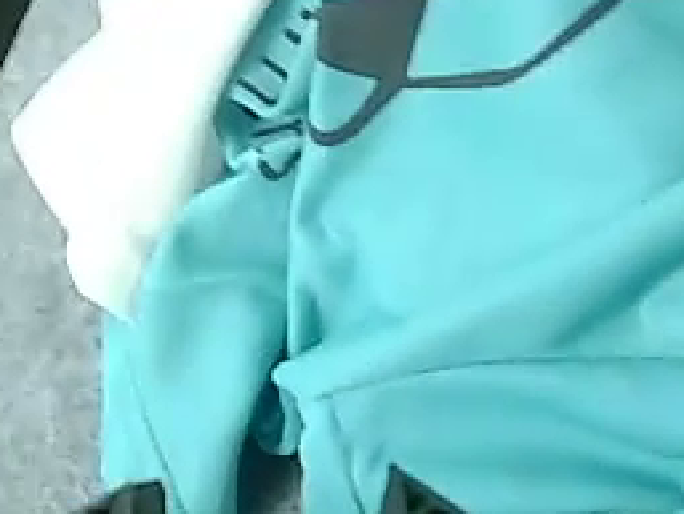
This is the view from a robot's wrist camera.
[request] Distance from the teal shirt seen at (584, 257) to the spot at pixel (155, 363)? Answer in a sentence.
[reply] Taking depth into account, the spot at pixel (155, 363) and the teal shirt seen at (584, 257) are 108 millimetres apart.
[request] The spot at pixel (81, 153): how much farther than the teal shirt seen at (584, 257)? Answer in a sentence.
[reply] The distance from the camera to the spot at pixel (81, 153) exceeds that to the teal shirt seen at (584, 257) by 123 millimetres.
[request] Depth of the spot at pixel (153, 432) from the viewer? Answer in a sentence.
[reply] The distance between the lens and the spot at pixel (153, 432) is 275 millimetres.
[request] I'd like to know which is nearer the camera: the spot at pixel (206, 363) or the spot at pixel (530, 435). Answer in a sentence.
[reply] Between the spot at pixel (206, 363) and the spot at pixel (530, 435), the one closer to the camera is the spot at pixel (530, 435).
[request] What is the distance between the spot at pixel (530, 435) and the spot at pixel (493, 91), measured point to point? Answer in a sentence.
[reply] A string stretched from the spot at pixel (530, 435) to the spot at pixel (493, 91) would measure 68 millimetres.
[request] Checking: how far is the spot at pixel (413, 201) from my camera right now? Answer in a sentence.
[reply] The z-distance from the camera to the spot at pixel (413, 201) is 255 millimetres.
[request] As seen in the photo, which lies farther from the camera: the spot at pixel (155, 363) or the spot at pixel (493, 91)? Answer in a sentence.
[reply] Between the spot at pixel (155, 363) and the spot at pixel (493, 91), the one lying at greater depth is the spot at pixel (155, 363).
